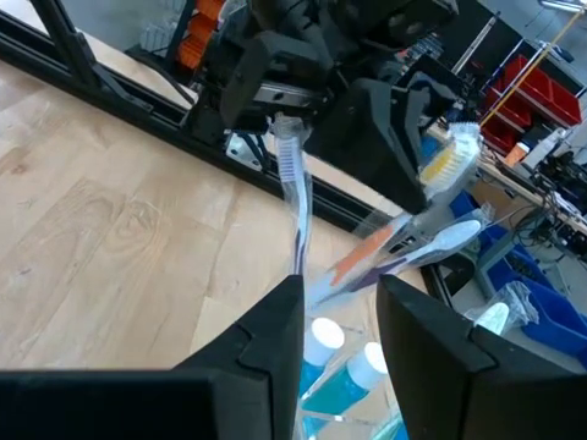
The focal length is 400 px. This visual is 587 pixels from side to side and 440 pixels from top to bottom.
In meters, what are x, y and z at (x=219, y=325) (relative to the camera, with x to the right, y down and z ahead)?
(-0.061, 0.087, 0.324)

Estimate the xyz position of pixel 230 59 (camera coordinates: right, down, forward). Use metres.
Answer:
(-0.066, -0.170, 0.417)

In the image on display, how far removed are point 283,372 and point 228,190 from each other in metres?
0.42

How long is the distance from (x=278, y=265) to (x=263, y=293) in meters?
0.05

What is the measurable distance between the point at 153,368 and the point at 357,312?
0.766ft

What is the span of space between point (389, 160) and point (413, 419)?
6.47 inches

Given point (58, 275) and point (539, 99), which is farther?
point (539, 99)

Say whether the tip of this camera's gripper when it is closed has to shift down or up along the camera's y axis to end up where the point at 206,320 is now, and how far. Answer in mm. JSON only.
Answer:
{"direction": "down", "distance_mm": 63}

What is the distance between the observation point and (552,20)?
4.16m

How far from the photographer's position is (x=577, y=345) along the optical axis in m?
2.62

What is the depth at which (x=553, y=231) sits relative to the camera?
2944mm

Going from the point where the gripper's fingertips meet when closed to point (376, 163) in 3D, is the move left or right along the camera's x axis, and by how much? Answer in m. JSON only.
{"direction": "right", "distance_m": 0.035}

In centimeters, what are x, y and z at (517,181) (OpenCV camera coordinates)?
(130.8, -22.4, 225.9)

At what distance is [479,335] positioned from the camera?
68 mm

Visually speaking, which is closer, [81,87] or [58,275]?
[58,275]

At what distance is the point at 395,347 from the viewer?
0.290 ft

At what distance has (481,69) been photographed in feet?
13.59

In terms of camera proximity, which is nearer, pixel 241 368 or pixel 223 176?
pixel 241 368

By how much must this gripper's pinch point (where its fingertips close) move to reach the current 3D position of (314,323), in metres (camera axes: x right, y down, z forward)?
(0.000, 0.043, 0.129)

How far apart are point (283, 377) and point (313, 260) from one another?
39.5 centimetres

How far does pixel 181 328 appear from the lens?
30.4 cm

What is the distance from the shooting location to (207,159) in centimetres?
49.8

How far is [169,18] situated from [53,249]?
2657mm

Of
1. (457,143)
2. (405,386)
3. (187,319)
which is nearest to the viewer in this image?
(405,386)

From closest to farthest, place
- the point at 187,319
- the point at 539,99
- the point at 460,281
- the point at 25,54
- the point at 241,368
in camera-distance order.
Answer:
the point at 241,368
the point at 187,319
the point at 25,54
the point at 460,281
the point at 539,99

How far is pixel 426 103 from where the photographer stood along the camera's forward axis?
0.881 ft

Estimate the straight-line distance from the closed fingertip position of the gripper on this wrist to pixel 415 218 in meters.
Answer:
0.14
